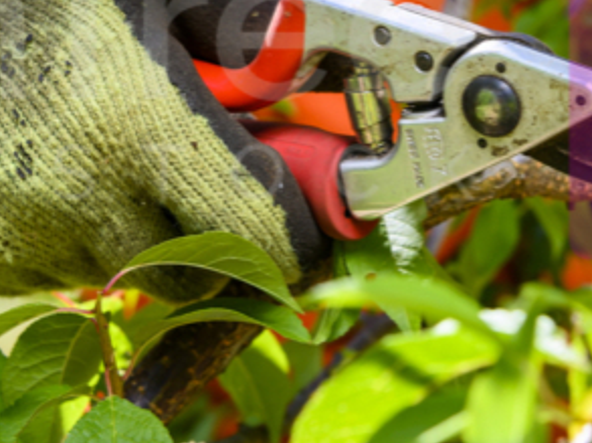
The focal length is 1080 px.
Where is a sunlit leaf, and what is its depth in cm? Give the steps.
Pixel: (219, 261)
Edge pixels: (142, 251), (281, 274)
Apparent span = √((281 - 142)² + (274 - 251)²) = 141 px
Physical span ≈ 4.5 cm
Depth = focal length × physical span / apparent span = 1080 × 4.5 / 141 = 34.5 cm
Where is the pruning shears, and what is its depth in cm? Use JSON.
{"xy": [433, 100], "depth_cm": 38.0}
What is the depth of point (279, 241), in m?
0.381
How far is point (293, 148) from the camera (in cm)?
40.0
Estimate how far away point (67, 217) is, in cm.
39.1
